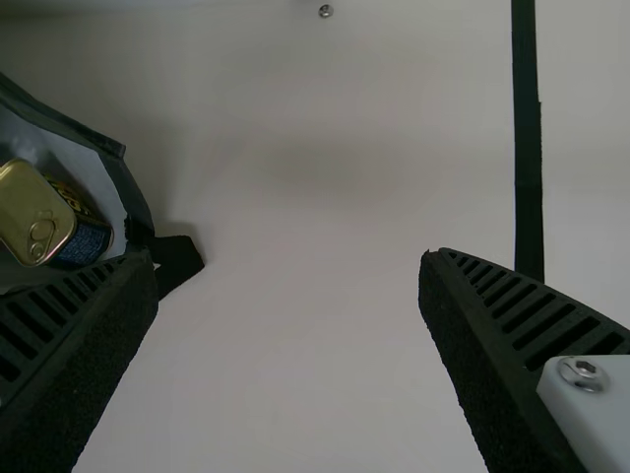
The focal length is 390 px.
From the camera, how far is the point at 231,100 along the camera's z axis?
352 mm

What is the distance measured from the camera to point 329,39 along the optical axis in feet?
1.14

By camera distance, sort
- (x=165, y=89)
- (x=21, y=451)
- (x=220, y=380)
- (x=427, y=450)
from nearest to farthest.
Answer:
(x=21, y=451) → (x=427, y=450) → (x=220, y=380) → (x=165, y=89)

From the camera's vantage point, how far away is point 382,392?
0.879 feet

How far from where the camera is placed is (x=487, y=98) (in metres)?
0.31

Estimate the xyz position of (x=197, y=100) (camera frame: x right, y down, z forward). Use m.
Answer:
(-0.110, -0.126, 0.359)

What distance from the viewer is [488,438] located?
7.2cm

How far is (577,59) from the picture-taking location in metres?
0.30

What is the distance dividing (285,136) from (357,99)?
6.9 cm

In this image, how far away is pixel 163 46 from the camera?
1.256 ft

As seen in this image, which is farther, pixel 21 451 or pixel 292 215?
pixel 292 215

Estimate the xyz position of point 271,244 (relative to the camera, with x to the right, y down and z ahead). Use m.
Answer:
(-0.036, 0.007, 0.310)

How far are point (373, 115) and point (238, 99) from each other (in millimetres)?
124

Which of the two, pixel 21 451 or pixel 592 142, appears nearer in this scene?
pixel 21 451

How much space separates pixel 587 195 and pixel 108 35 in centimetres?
46.6

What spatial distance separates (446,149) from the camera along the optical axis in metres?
0.30

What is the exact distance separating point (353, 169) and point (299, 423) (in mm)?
195

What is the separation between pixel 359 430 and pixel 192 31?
388mm

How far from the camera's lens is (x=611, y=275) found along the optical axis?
26.0cm

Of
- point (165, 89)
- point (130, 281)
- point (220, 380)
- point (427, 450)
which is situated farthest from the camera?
point (165, 89)

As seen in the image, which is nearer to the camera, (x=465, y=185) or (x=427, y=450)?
(x=427, y=450)

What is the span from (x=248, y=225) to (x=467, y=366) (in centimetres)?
25.4

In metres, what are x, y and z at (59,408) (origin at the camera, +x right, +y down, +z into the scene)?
(-0.045, 0.031, 0.068)
